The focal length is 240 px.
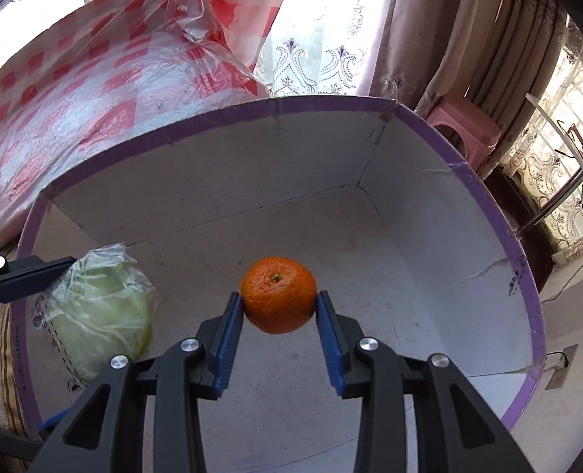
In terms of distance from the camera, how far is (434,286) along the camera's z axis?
19.4 cm

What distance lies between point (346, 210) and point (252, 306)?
0.166 meters

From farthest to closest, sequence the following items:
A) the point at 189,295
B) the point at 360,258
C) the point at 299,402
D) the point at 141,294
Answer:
1. the point at 360,258
2. the point at 189,295
3. the point at 299,402
4. the point at 141,294

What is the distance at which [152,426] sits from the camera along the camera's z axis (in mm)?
133

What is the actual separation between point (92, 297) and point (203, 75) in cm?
20.1

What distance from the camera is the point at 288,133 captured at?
17.6 centimetres

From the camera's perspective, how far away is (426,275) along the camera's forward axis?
0.201 metres

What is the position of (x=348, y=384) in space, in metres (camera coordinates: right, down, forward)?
(0.018, 0.046, 0.064)

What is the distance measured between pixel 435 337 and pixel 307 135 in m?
0.216

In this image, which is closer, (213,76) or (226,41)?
(213,76)

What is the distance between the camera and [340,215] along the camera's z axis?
24.5 centimetres

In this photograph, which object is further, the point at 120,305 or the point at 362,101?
the point at 362,101

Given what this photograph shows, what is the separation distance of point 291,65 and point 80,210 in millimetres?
968

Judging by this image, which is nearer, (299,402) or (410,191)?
(299,402)

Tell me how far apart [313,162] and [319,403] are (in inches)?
8.16

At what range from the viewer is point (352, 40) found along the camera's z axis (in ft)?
2.279

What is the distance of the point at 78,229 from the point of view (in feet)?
0.494

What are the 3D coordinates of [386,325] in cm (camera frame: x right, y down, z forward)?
(8.5, 7.8, 19.4)

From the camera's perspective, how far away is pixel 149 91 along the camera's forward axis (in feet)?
0.550

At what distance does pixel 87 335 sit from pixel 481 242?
242 mm

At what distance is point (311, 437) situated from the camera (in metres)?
0.146

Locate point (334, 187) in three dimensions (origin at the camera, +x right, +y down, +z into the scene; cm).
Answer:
(4.7, -5.3, 25.9)

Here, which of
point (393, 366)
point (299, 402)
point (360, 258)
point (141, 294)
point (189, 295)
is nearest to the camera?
point (393, 366)
